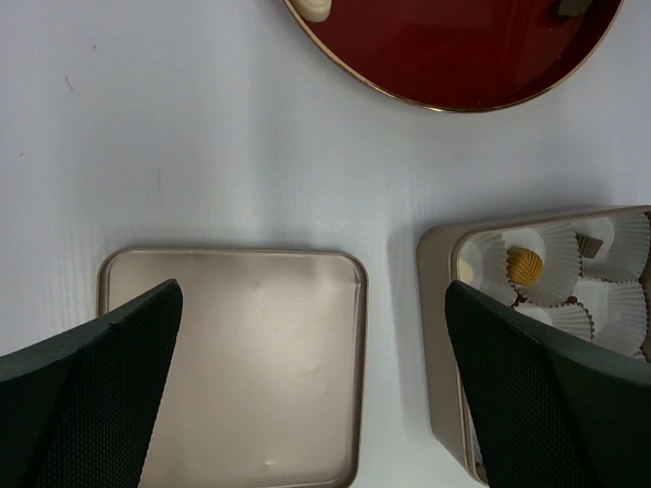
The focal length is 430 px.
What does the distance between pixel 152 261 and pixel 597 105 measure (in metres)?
0.376

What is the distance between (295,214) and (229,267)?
0.060 meters

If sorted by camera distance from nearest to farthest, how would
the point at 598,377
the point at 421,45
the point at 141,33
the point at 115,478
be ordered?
the point at 598,377, the point at 115,478, the point at 141,33, the point at 421,45

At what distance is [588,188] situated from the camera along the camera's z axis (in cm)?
36.5

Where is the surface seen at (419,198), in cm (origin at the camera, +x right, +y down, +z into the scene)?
(7.2, -3.5, 33.3)

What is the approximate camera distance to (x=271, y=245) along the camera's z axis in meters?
0.311

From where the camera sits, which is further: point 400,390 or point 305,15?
point 400,390

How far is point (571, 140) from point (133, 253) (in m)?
0.353

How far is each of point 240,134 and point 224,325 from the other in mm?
135

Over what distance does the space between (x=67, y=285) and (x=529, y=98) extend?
0.352 metres

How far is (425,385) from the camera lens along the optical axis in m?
0.346

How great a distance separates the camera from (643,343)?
35.4 centimetres

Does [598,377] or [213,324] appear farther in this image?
[213,324]

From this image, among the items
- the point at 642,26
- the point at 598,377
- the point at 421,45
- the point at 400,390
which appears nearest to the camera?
the point at 598,377

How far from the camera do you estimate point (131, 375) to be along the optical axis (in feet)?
0.358

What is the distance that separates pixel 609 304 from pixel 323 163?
0.896ft

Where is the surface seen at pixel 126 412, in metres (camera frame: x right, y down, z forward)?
(-0.049, 0.042, 0.106)

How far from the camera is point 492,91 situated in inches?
13.08

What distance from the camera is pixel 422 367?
0.344 m

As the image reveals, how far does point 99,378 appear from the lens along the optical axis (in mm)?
93

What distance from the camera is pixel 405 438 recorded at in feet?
1.135

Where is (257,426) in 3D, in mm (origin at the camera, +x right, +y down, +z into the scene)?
(-50, 135, 319)
